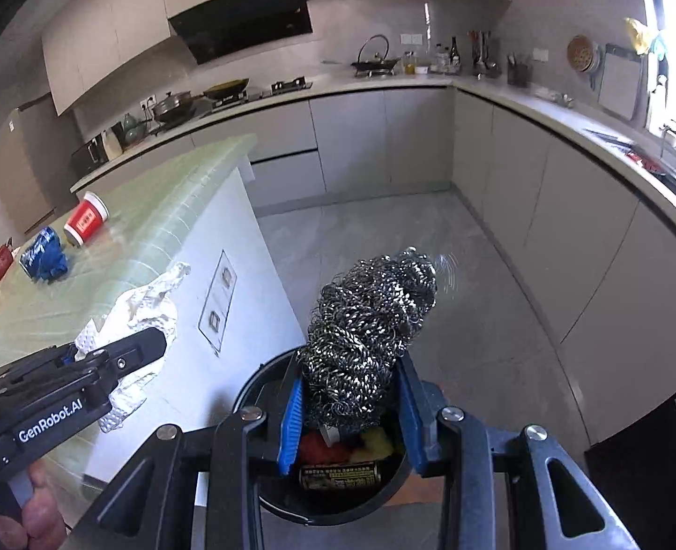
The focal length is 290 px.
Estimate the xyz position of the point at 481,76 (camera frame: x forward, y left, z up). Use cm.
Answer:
(151.9, -100.6, 143.7)

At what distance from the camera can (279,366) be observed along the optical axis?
377 mm

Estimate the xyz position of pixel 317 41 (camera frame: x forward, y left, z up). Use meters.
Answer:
(1.542, 0.163, 1.654)

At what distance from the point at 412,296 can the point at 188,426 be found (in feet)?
1.266

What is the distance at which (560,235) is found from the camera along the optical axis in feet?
2.584

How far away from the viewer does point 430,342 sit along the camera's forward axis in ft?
3.565

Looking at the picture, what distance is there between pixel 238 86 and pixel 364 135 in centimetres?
92.0

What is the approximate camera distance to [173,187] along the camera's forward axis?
40.9 cm

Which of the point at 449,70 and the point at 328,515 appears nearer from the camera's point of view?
the point at 328,515

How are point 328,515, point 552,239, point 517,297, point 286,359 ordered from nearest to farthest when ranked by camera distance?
point 328,515 → point 286,359 → point 552,239 → point 517,297

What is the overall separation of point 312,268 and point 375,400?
142.3 centimetres

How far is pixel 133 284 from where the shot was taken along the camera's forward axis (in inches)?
9.88

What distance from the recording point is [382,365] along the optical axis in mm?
102

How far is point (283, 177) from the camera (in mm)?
1778

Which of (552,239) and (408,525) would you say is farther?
(552,239)

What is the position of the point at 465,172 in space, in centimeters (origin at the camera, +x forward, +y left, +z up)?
(153.4, -75.9, 62.1)

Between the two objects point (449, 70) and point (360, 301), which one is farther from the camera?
point (449, 70)

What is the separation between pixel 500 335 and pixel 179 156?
126.4 cm

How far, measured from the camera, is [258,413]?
0.074m

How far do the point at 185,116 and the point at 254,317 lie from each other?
5.912 feet

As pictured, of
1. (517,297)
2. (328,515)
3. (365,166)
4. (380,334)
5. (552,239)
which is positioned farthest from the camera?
(365,166)

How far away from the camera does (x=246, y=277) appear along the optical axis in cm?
66.2

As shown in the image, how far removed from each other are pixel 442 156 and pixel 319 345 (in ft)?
6.199
